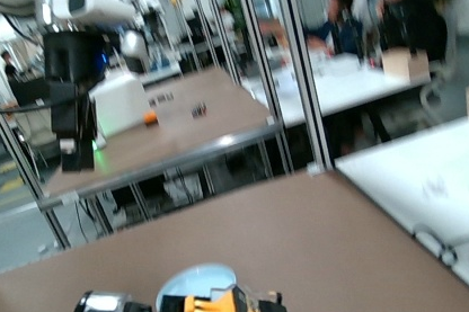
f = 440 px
Can the hand, opened 0.34m, get around the box near (400, 63)?
=> Yep
So which is further, the light blue plate near (195, 282) or the box near (400, 63)?
=> The box
Please estimate how far the light blue plate near (195, 282) lies from the box near (400, 63).
=> ~1.64m
